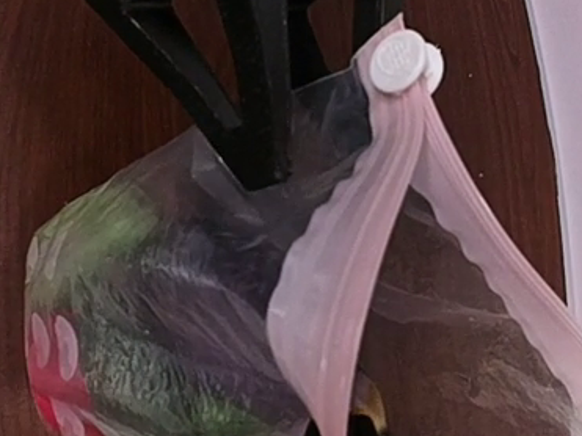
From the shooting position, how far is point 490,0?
0.57 m

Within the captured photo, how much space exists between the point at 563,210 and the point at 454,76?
0.738 feet

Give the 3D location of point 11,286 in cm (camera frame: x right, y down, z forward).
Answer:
(-19.1, 5.0, 33.0)

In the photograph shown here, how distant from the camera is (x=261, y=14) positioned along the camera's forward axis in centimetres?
10.9

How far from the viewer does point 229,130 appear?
0.13 metres

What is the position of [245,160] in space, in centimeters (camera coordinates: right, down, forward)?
(-1.1, -1.4, 13.1)

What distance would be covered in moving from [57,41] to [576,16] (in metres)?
0.59

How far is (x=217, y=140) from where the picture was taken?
0.14 metres

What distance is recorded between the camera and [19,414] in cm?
32.1

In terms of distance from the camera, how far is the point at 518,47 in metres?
0.59

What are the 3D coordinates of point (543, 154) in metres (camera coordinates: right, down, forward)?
(0.300, -0.071, 0.582)

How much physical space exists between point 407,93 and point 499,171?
48.0 centimetres

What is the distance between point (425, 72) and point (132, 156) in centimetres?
30.6

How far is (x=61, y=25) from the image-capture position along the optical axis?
0.36 metres

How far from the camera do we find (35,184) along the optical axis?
0.34 metres

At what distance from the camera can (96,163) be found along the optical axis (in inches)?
14.37
